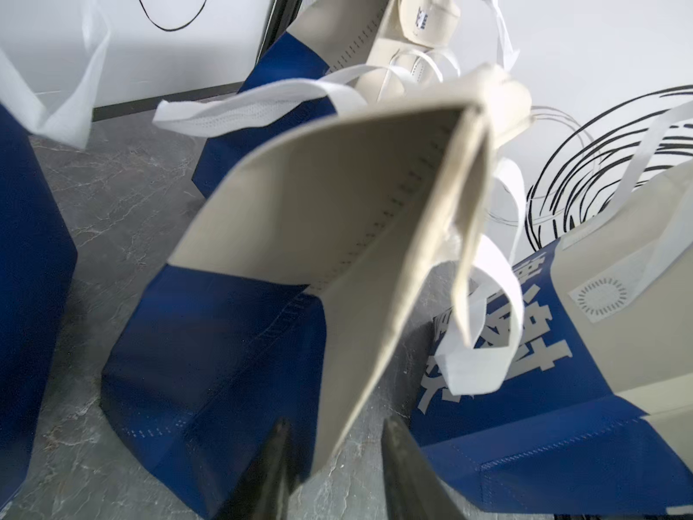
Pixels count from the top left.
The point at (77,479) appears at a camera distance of 171 millimeters.
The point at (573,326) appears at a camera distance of 212 millimeters.
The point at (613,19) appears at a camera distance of 398 millimeters.
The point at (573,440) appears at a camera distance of 229 millimeters.
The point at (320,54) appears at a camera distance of 222 millimeters.
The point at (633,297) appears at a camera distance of 190 millimeters.
